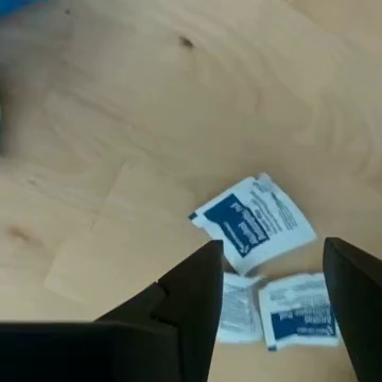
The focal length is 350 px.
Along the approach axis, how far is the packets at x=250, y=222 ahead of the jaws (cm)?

I'd say 6.2 cm.

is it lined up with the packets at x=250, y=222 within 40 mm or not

Yes.

